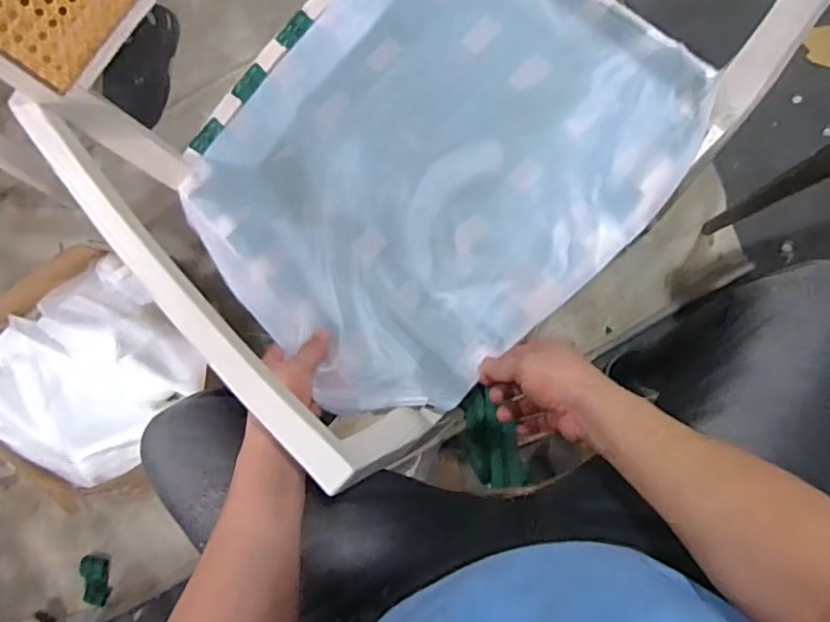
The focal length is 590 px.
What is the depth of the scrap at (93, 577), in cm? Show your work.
Edge pixels: (93, 553), (97, 608)
Physical size ≈ 10.7 cm
Size in pixels = sqrt((97 - 93)^2 + (608 - 553)^2) = 55 px
Distance = focal length * physical size / size in pixels = 590 * 10.7 / 55 = 114.8 cm
